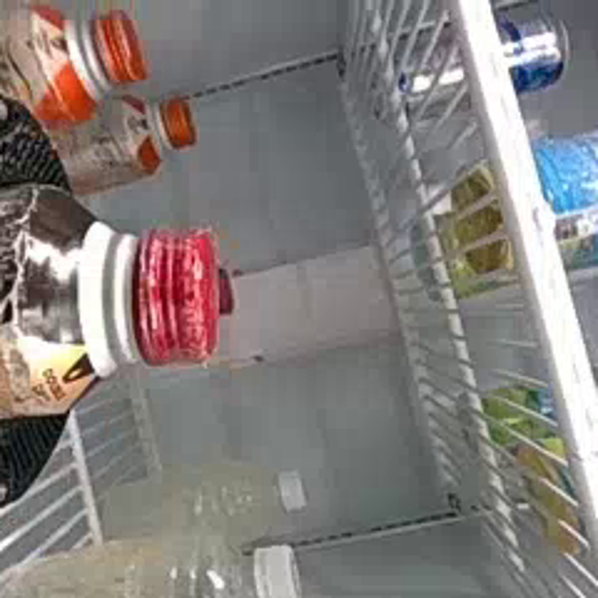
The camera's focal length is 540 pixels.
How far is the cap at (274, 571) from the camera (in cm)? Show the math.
True size ≈ 2.1 cm
Endpoints: (255, 571), (297, 571)
Size in the image = 297 − 255 = 42 px
Depth = focal length × true size / size in the image = 540 × 2.1 / 42 = 27.0 cm
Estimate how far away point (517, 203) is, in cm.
20.6
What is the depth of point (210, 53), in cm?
48.8
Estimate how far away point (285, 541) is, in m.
0.550
